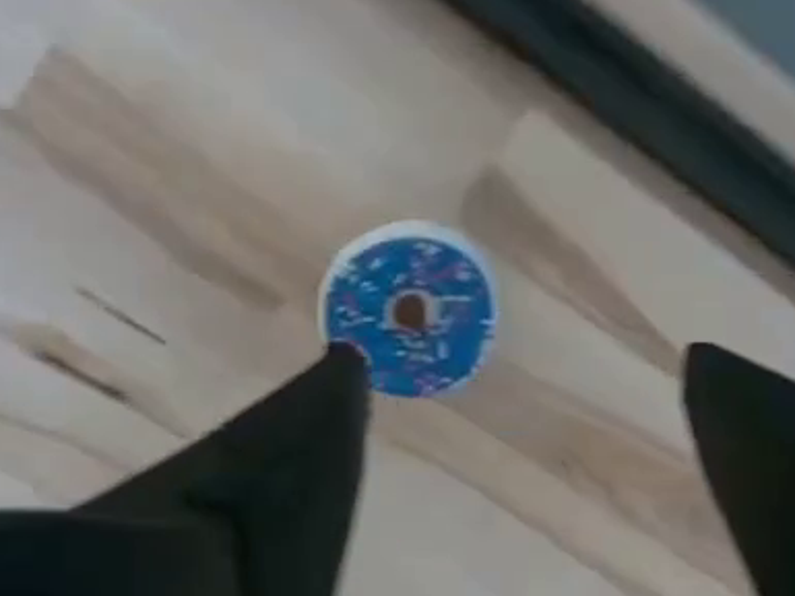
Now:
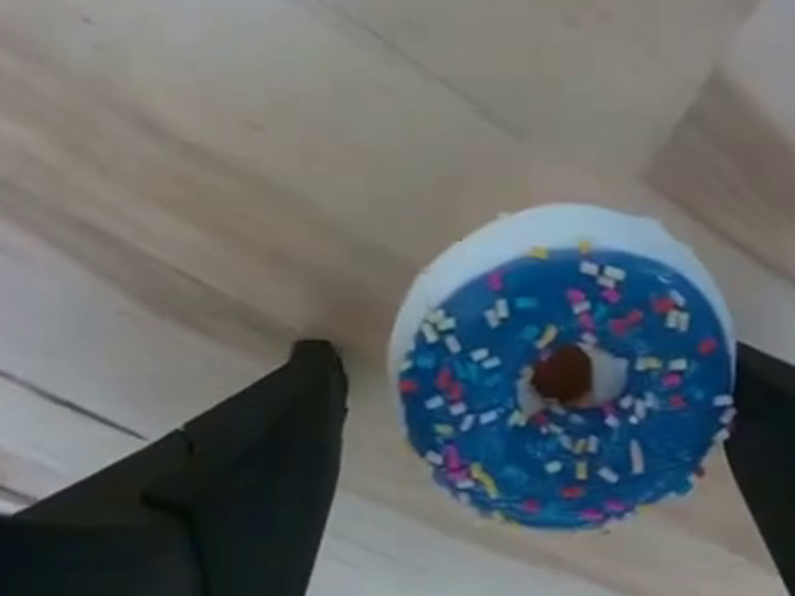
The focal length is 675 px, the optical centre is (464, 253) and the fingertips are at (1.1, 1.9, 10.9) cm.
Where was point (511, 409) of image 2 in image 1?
[380, 319]
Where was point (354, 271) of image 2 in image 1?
[300, 251]
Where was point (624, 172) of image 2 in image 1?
[446, 207]
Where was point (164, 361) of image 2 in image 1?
[192, 301]
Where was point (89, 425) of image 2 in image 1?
[140, 336]
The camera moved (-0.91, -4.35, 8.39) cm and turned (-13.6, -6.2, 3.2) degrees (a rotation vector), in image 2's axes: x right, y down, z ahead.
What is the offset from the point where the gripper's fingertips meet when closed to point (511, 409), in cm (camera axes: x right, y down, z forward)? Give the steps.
Match in image 1: (380, 319)
Lens distortion: small
Without the rotation = (380, 319) rotated by (13.6, 6.2, -3.2) degrees = (453, 161)
Parallax in y = 161 - 409 = -248 px
Pixels from centre = 161 - 253 = -92 px
Depth = (focal length * move down - pixels from centre * move ahead) / parallax = (675 * (-4.35) - (-92) * 8.39) / (-248) = (-2936.25 - (-771.88)) / (-248) = -2164.37 / (-248) = 8.7 cm
Right of the camera = (x - centre x) * depth / focal length = (511 - 464) * 8.7 / 675 = 0.6 cm
Down from the camera = (y - centre y) * depth / focal length = (409 - 253) * 8.7 / 675 = 2.0 cm
Offset = (right, down, depth) - fingertips = (0.6, 2.0, 8.7) - (1.1, 1.9, 10.9) = (-0.5, 0.1, -2.2) cm
Between the fingers? yes
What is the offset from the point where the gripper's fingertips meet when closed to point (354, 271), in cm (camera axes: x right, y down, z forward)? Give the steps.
Match in image 1: (300, 251)
Lens distortion: small
Without the rotation = (300, 251) rotated by (13.6, 6.2, -3.2) degrees = (368, 97)
Parallax in y = 97 - 271 = -174 px
Pixels from centre = 97 - 253 = -156 px
Depth = (focal length * move down - pixels from centre * move ahead) / parallax = (675 * (-4.35) - (-156) * 8.39) / (-174) = (-2936.25 - (-1308.84)) / (-174) = -1627.41 / (-174) = 9.4 cm
Right of the camera = (x - centre x) * depth / focal length = (354 - 464) * 9.4 / 675 = -1.5 cm
Down from the camera = (y - centre y) * depth / focal length = (271 - 253) * 9.4 / 675 = 0.3 cm
Offset = (right, down, depth) - fingertips = (-1.5, 0.3, 9.4) - (1.1, 1.9, 10.9) = (-2.6, -1.6, -1.5) cm
Between the fingers? no
